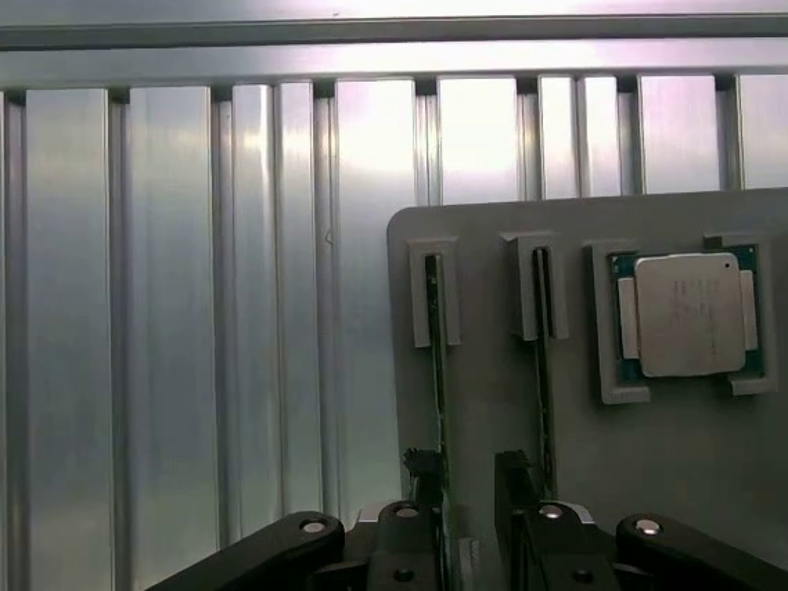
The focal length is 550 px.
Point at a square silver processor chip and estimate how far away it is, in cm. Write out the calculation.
Location: (690, 327)
Endpoints: (686, 255), (694, 375)
Span in pixels = sqrt((694 - 686)^2 + (375 - 255)^2) = 120 px
Real span ≈ 4.2 cm
Distance from the camera = focal length * real span / span in pixels = 550 * 4.2 / 120 = 19.2 cm
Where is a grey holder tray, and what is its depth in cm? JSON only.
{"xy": [724, 453], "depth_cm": 20.3}
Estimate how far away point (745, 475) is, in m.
0.20
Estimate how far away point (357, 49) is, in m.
0.22
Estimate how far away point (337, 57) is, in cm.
21.6
